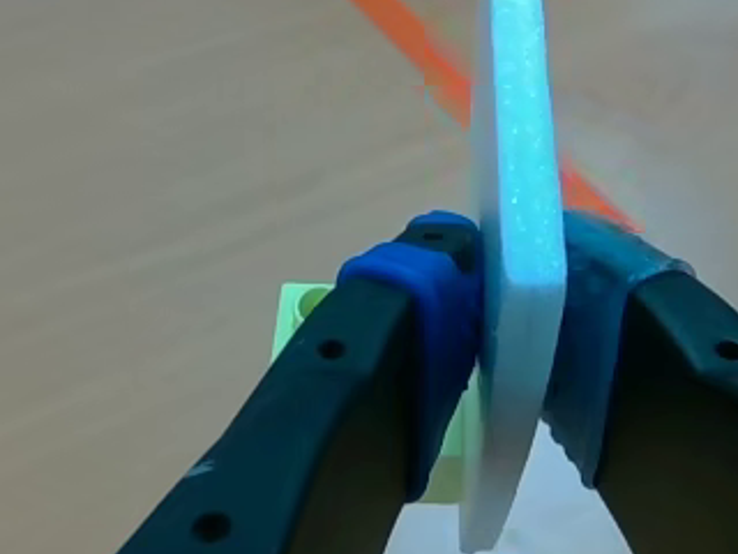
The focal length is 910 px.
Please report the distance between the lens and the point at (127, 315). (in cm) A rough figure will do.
31
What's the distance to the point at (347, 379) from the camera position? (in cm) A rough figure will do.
9
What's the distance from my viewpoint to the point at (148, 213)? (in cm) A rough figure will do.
34
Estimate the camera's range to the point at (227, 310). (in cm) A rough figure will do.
31
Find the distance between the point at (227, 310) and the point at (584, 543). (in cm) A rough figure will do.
14
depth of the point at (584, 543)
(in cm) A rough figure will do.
25
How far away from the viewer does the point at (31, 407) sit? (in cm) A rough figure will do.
29
